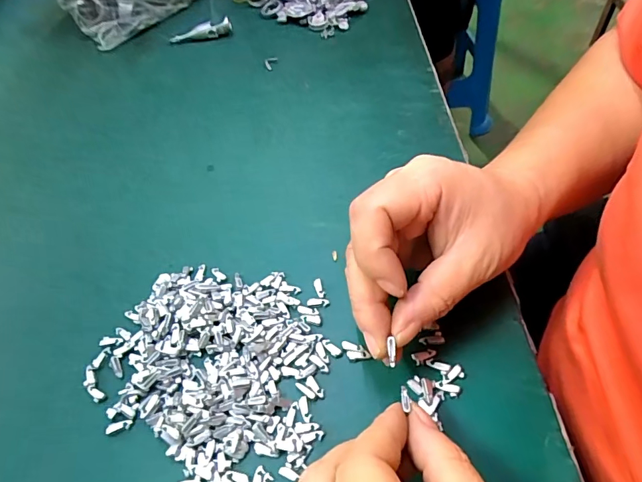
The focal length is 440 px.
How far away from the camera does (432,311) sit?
0.644ft

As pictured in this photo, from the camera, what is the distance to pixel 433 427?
17.4cm

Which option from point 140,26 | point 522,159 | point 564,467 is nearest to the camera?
point 564,467

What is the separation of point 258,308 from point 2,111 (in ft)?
1.099

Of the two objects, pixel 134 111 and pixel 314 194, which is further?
pixel 134 111

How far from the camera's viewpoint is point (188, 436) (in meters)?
0.214

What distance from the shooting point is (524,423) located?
21.1 cm

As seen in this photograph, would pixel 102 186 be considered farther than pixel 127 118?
No

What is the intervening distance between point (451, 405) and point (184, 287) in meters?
0.165

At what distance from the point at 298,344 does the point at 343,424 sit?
0.156 feet

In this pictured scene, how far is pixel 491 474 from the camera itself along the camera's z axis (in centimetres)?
19.9

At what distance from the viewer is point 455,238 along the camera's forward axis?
0.670ft

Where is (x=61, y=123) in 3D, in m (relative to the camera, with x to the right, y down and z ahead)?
(-0.227, -0.103, 0.383)

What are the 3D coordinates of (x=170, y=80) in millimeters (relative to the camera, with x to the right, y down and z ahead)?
(-143, -153, 415)

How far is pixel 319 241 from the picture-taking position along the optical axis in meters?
0.287

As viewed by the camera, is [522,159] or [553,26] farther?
[553,26]

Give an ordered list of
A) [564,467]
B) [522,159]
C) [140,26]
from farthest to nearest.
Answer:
1. [140,26]
2. [522,159]
3. [564,467]

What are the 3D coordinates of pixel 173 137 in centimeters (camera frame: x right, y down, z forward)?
(-12.4, -8.7, 36.9)

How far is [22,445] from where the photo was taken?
22.4 centimetres

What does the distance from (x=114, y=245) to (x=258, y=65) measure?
0.733 ft

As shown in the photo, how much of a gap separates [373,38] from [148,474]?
0.395 meters

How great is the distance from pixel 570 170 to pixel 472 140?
117.0cm

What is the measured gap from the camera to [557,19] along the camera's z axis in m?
1.588
